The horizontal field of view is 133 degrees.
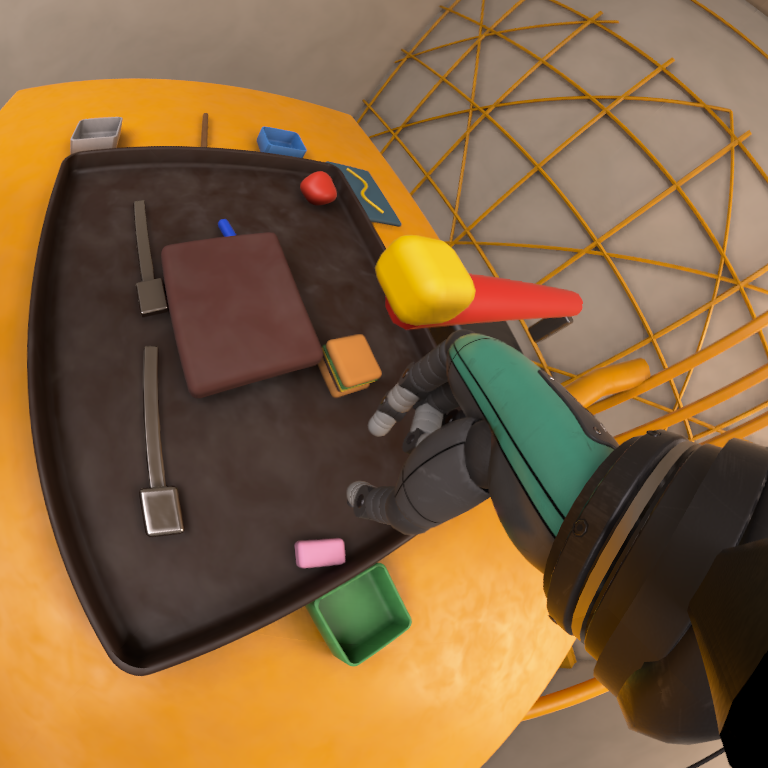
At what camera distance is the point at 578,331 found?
1127mm

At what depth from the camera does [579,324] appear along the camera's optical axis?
111.9 centimetres

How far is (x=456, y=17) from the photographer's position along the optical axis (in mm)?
996

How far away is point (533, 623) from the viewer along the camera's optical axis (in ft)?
1.113

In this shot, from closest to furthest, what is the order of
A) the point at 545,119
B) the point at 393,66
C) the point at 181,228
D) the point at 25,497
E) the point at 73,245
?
the point at 25,497 < the point at 73,245 < the point at 181,228 < the point at 545,119 < the point at 393,66

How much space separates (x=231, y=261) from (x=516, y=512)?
0.293m

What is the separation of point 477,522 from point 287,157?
0.544 metres

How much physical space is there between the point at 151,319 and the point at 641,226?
53.88 inches

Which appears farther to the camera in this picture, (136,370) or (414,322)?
(136,370)

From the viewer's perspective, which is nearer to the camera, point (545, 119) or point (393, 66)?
point (545, 119)

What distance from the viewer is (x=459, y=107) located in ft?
4.007

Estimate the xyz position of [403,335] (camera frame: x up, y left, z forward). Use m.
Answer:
(0.059, -0.024, 0.399)

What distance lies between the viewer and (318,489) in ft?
0.867

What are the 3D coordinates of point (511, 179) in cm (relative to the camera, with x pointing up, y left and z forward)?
(88.0, -54.9, 116.8)

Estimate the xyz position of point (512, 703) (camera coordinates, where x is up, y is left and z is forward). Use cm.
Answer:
(-41.5, -16.7, 26.4)

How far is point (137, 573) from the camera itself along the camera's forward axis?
0.157 meters

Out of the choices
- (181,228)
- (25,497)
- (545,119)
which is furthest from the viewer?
(545,119)

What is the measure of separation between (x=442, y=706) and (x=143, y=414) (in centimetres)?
39.8

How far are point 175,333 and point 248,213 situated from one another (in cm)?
19.7

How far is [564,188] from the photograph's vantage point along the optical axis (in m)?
1.015

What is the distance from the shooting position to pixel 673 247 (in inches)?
30.27

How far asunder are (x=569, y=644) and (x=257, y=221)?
0.760 m

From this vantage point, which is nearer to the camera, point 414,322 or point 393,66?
point 414,322
